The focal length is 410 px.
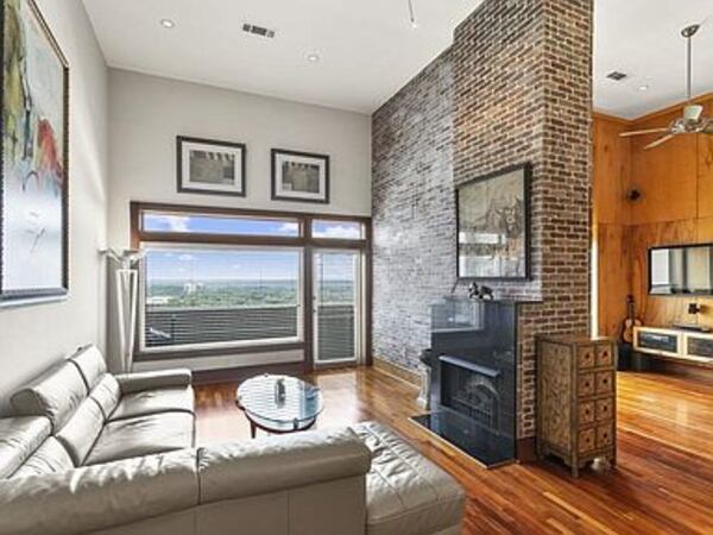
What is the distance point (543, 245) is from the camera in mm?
3256

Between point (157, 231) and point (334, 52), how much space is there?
3.14m

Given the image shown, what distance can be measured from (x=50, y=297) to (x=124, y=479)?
193 cm

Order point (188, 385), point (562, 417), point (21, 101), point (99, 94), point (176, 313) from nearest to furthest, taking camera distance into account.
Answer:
1. point (21, 101)
2. point (562, 417)
3. point (188, 385)
4. point (99, 94)
5. point (176, 313)

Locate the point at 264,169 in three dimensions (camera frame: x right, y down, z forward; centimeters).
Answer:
(-131, -140, 586)

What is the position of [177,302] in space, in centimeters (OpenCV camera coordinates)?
(-240, 47, 553)

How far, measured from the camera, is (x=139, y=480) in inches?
51.6

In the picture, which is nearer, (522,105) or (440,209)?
(522,105)

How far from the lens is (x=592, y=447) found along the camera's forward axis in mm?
2969

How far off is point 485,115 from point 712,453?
3377 millimetres

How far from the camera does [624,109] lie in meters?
6.30

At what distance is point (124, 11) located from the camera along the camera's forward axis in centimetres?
404

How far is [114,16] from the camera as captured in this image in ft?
13.5

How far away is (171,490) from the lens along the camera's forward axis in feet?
4.32

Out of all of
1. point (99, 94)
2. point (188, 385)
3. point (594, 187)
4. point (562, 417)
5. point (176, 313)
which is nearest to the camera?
point (562, 417)

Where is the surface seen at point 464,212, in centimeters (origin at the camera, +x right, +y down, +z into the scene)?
(111, -57, 426)

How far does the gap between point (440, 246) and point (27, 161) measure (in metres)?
3.83

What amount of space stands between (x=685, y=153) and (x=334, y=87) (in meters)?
5.18

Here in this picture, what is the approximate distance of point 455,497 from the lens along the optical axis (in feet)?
5.89

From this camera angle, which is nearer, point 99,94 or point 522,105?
point 522,105

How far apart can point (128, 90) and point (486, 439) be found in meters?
5.67

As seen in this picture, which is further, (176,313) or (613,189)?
(613,189)

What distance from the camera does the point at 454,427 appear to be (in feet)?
12.5
